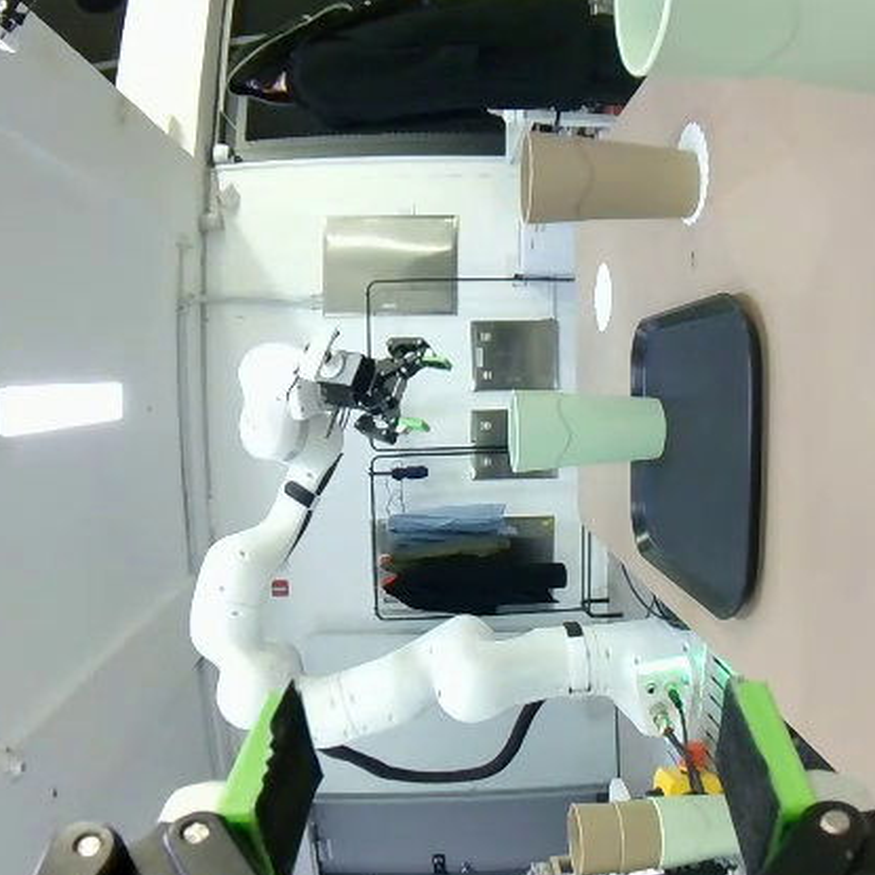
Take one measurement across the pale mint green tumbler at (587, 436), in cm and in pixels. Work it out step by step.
Physical size ≈ 7.1 cm
Edge pixels: (587, 395), (587, 464)
Size in the image = 464 - 395 = 69 px
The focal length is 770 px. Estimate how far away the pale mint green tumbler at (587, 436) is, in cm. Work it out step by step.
Depth = focal length * physical size / size in the image = 770 * 7.1 / 69 = 79.2 cm
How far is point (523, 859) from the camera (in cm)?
486.5
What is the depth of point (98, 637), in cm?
281.2
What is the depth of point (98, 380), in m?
2.899
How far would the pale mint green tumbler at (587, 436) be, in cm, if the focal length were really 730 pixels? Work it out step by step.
Depth = focal length * physical size / size in the image = 730 * 7.1 / 69 = 75.1 cm
